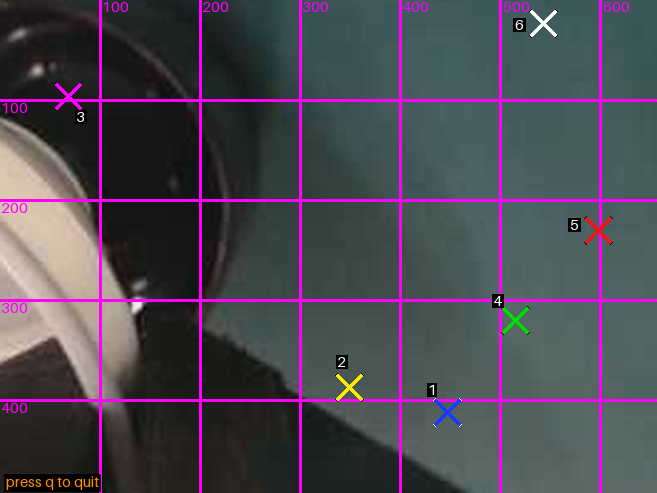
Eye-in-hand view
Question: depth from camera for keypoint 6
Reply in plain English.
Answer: Somewhere near 31 centimeters.

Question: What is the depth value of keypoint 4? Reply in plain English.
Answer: Roughly 33 centimeters.

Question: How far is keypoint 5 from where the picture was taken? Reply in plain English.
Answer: It's roughly 32 centimeters from the lens.

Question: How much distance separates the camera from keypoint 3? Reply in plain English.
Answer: Roughly 30 centimeters.

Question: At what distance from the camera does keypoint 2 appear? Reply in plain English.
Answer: 33 centimeters.

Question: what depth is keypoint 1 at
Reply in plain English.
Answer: Maybe 33 centimeters.

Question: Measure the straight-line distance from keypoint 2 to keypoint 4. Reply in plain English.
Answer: Close to 4 centimeters.

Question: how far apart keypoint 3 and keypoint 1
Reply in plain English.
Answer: That's roughly 10 centimeters.

